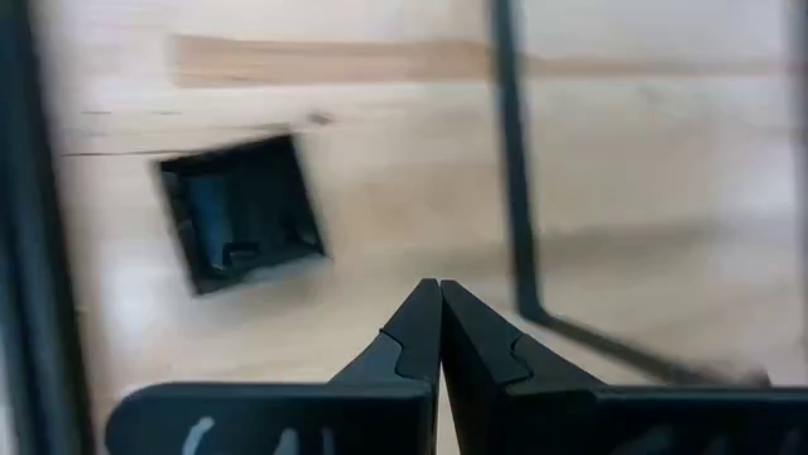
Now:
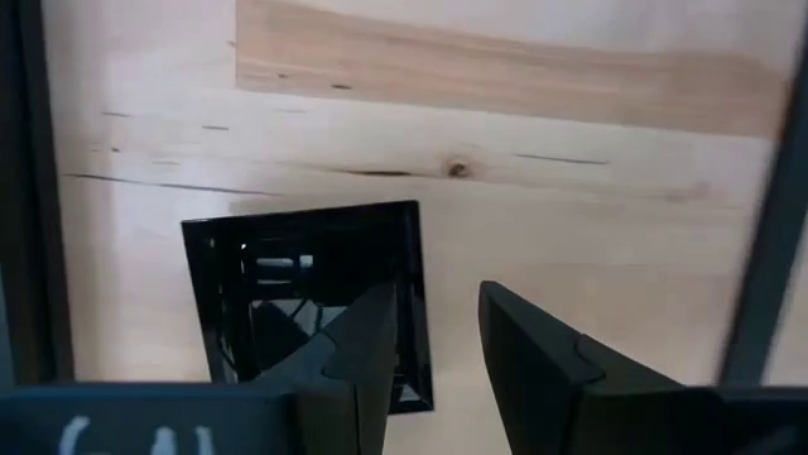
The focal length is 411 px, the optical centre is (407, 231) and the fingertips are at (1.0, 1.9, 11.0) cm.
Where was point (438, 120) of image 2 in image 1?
[302, 92]
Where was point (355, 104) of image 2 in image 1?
[249, 89]
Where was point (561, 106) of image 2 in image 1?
[372, 76]
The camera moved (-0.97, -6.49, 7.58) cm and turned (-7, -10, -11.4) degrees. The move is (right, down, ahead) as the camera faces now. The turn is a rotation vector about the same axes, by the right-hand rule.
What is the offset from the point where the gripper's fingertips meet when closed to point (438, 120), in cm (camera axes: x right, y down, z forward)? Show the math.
In image 1: (302, 92)
Lens distortion: small
Corrected for the turn = (302, 92) rotated by (7, 10, 11.4) degrees = (407, 26)
Disparity in y = 26 − 120 = -94 px
Pixels from centre = 26 − 231 = -205 px
Depth = (focal length × move down − pixels from centre × move ahead) / disparity = (411 × (-6.49) − (-205) × 7.58) / (-94) = (-2667.39 − (-1553.9)) / (-94) = -1113.49 / (-94) = 11.8 cm
Right of the camera = (x − centre x) × depth / focal length = (438 − 407) × 11.8 / 411 = 0.9 cm
Down from the camera = (y − centre y) × depth / focal length = (120 − 231) × 11.8 / 411 = -3.2 cm
Offset = (right, down, depth) − fingertips = (0.9, -3.2, 11.8) − (1.0, 1.9, 11.0) = (-0.1, -5.1, 0.8) cm
If I closed now, would that point be between the fingertips? no
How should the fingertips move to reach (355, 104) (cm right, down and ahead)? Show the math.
In image 1: (249, 89)
Lens distortion: small
Corrected for the turn = (249, 89) rotated by (7, 10, 11.4) degrees = (356, 16)
Disparity in y = 16 − 104 = -88 px
Pixels from centre = 16 − 231 = -215 px
Depth = (focal length × move down − pixels from centre × move ahead) / disparity = (411 × (-6.49) − (-215) × 7.58) / (-88) = (-2667.39 − (-1629.7)) / (-88) = -1037.69 / (-88) = 11.8 cm
Right of the camera = (x − centre x) × depth / focal length = (355 − 407) × 11.8 / 411 = -1.5 cm
Down from the camera = (y − centre y) × depth / focal length = (104 − 231) × 11.8 / 411 = -3.6 cm
Offset = (right, down, depth) − fingertips = (-1.5, -3.6, 11.8) − (1.0, 1.9, 11.0) = (-2.5, -5.5, 0.8) cm
If I closed now, would that point be between the fingertips? no
